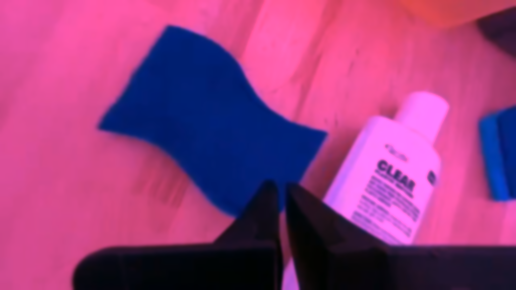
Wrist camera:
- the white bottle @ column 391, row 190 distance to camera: 136 millimeters
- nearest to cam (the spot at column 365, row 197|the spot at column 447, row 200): the spot at column 365, row 197
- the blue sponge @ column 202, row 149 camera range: 144 millimeters
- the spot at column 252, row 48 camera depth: 159 millimeters
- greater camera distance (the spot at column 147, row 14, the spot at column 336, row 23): the spot at column 336, row 23
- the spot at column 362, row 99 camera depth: 177 millimeters
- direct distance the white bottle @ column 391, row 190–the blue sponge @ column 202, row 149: 103 millimeters
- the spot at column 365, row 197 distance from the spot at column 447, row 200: 103 millimeters
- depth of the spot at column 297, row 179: 156 millimeters
